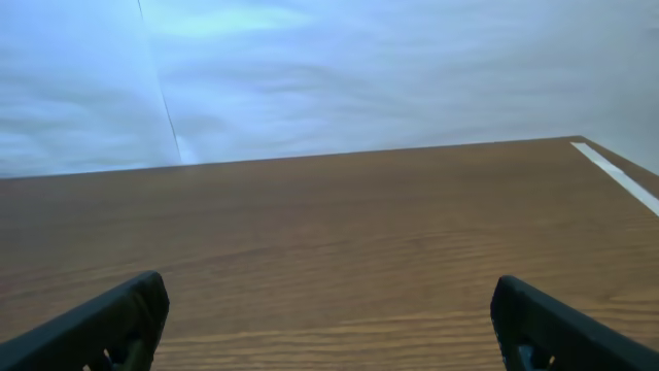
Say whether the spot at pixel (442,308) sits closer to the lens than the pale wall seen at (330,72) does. yes
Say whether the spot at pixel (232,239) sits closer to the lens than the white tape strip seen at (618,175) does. yes
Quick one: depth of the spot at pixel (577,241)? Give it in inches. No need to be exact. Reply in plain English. The spot at pixel (577,241) appears at a camera distance of 16 inches.
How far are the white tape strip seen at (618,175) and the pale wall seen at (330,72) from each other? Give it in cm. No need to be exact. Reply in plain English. The straight-line distance between the white tape strip seen at (618,175) and the pale wall seen at (330,72) is 51 centimetres.
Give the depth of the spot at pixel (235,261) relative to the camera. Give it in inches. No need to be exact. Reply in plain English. In camera coordinates, the spot at pixel (235,261) has a depth of 16 inches.
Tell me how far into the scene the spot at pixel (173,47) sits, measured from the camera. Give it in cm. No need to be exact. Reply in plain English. From the lens, the spot at pixel (173,47) is about 53 centimetres away.
